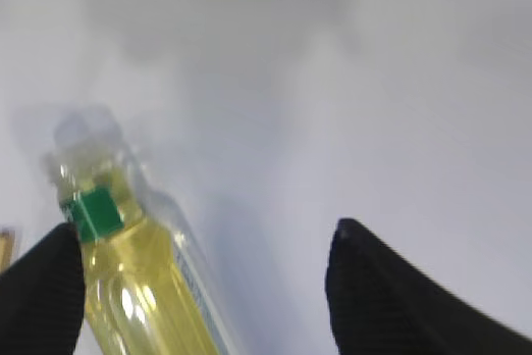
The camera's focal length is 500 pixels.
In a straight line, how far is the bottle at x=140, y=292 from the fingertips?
Looks like 16.8cm.

